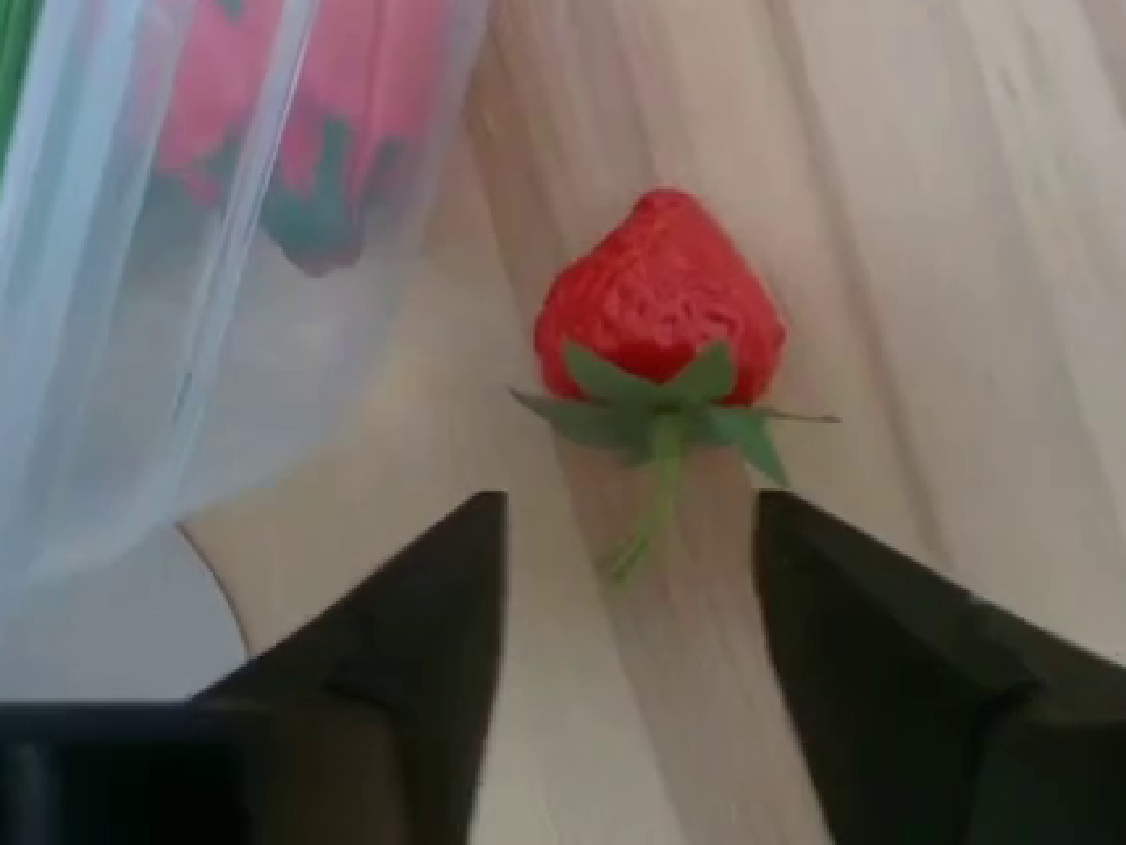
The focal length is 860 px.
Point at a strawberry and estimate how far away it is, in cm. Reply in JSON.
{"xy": [660, 329], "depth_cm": 10.4}
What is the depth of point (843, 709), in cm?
8.2
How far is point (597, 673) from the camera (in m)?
0.139
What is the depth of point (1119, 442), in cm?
11.7
